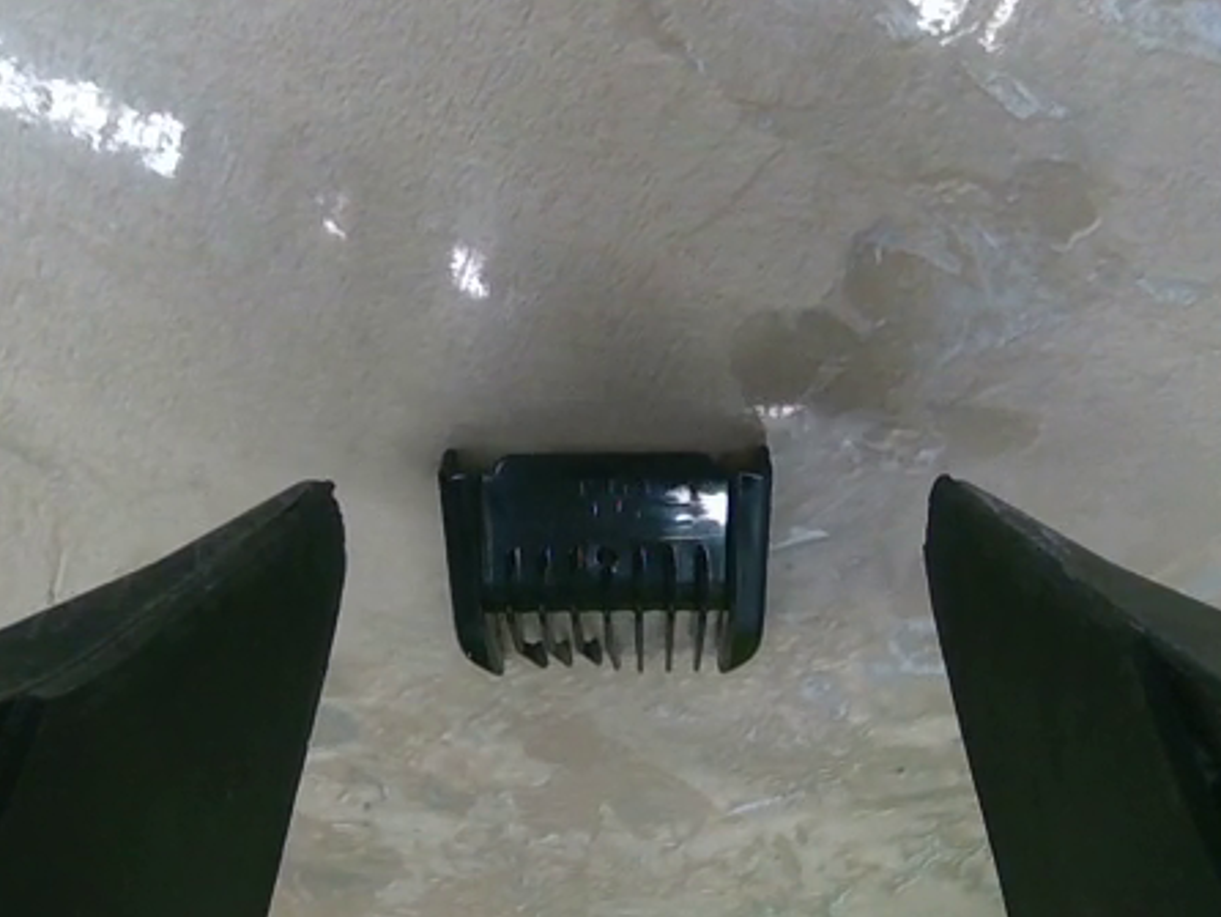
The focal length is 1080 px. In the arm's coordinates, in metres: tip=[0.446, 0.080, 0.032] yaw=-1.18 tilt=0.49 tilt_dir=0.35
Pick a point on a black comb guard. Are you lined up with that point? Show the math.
Black comb guard: pixel (570, 546)
Where the gripper would land: (632, 471)
Error right in the picture: about -0.009 m
Error up in the picture: about -0.012 m
Picture right, in the arm's axes = (cos(yaw), sin(yaw)) = (cos(-1.18), sin(-1.18)) = (0.381, -0.925)
Picture up, in the arm's axes = (-sin(yaw), cos(yaw)) = (0.925, 0.381)
Move = error right * picture right + error up * picture up = -0.009 * (0.381, -0.925) + (-0.012) * (0.925, 0.381) = (-0.015, 0.004) m
Target = tip + move = (0.446, 0.080) + (-0.015, 0.004) = (0.431, 0.084) m
Distance to move = sqrt((-0.015)^2 + 0.004^2) = 0.016 m
Lined up (within 0.02 m)? 0.016 < 0.02, so yes
